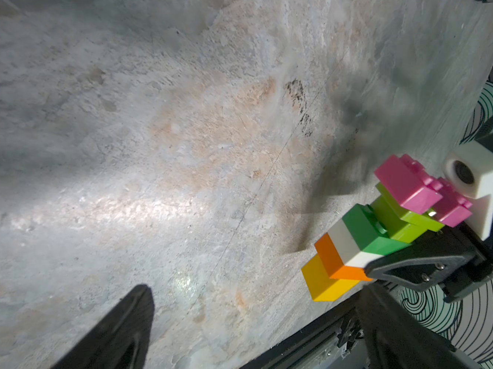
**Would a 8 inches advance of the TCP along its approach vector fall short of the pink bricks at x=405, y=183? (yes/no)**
No

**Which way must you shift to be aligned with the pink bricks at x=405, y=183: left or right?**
Right

